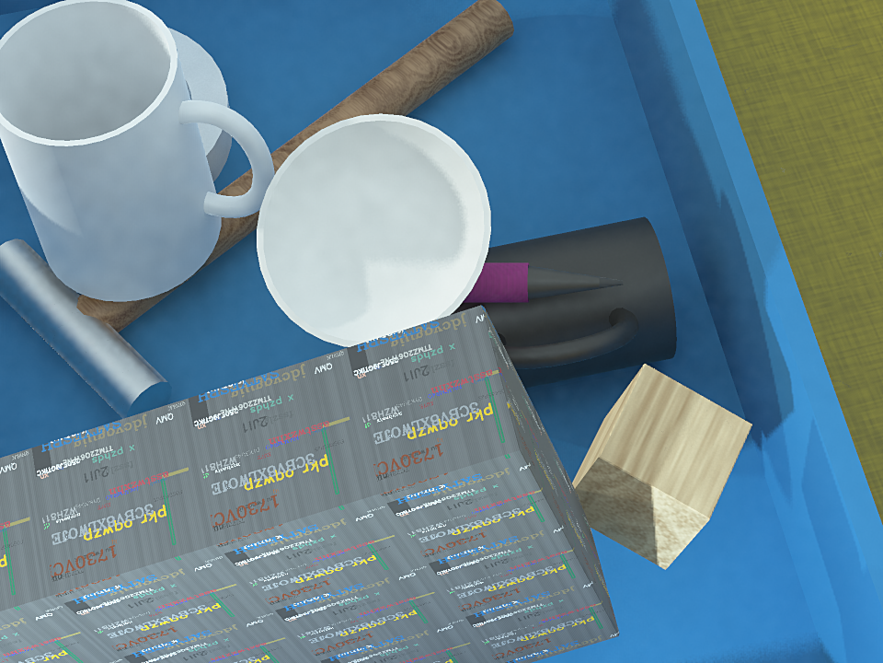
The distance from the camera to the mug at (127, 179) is 41.4in.
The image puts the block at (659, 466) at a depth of 37.6in.
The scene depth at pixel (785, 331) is 39.3in.
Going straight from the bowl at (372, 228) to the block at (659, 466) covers 7.3in.
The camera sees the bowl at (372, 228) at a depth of 41.8in.
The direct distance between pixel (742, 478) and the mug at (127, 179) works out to 12.1in.
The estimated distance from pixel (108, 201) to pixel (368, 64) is 8.5in.
